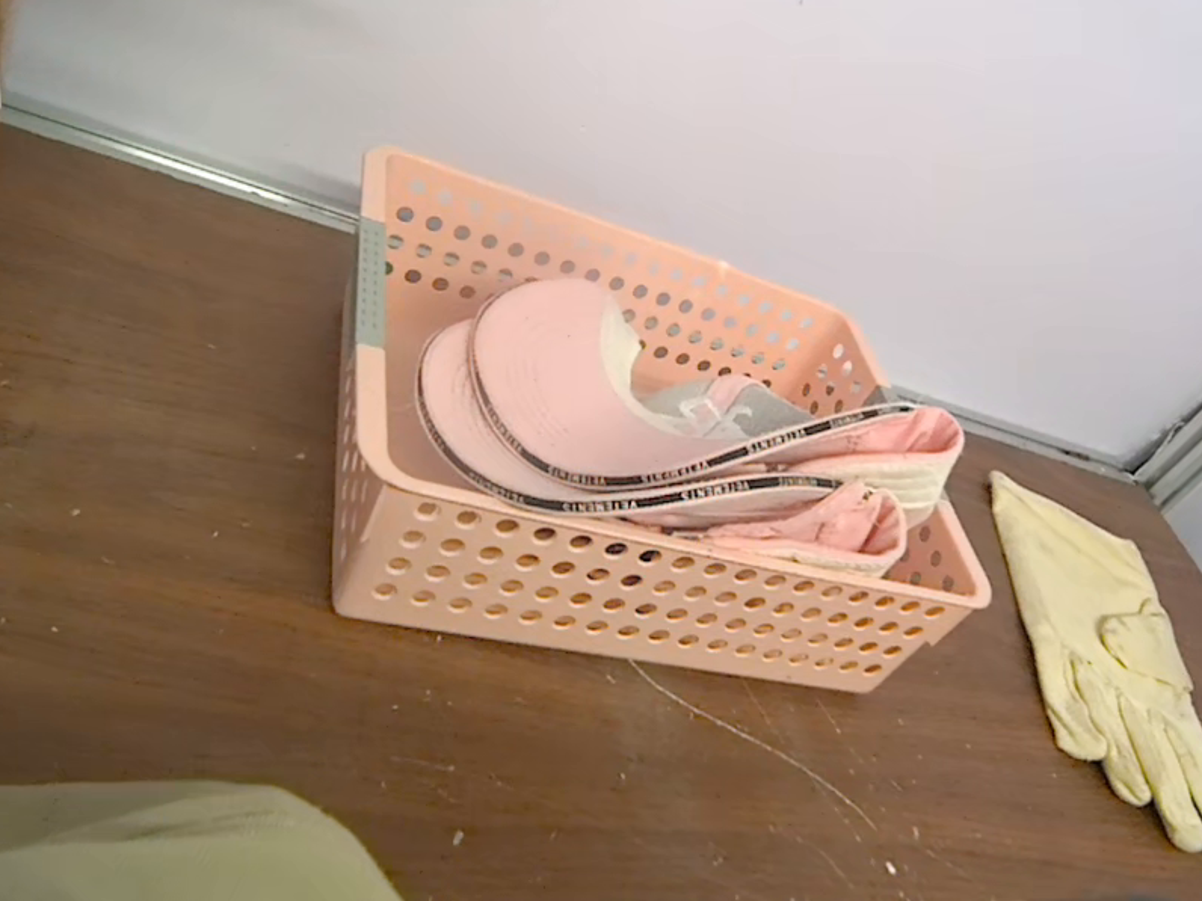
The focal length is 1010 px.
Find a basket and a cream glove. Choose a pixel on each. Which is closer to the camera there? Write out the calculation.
Basket: at (459, 565), depth ≈ 37.6 cm
Cream glove: at (1115, 684), depth ≈ 61.6 cm
Compare the depths: 37.6 < 61.6
Closer: basket
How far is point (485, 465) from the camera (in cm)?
36.5
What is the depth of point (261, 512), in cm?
40.7
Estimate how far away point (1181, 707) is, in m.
0.64
